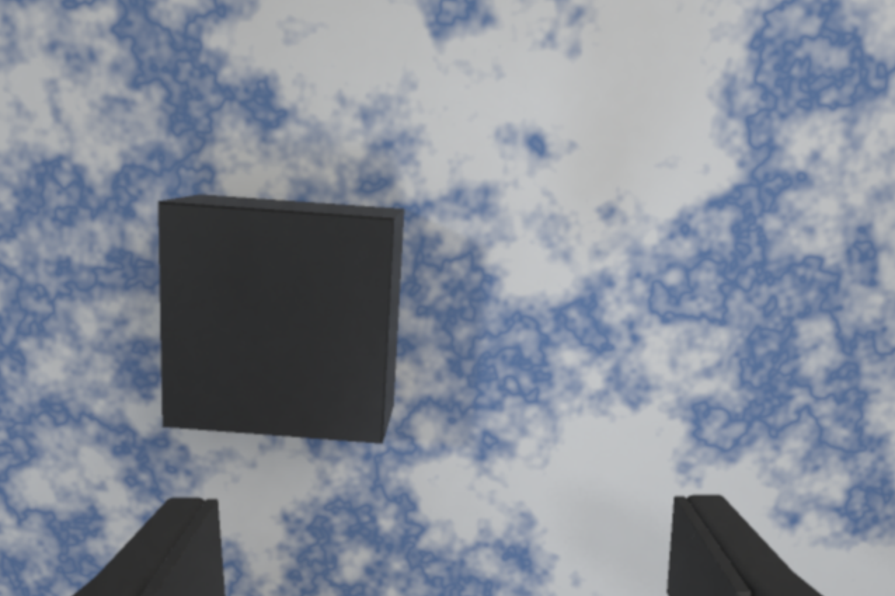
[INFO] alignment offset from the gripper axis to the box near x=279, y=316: 50 mm to the left / 30 mm up.
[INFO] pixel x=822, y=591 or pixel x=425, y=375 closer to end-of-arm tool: Pixel x=425, y=375.
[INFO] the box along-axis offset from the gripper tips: 63 mm.
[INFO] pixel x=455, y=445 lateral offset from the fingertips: 3 mm to the right.
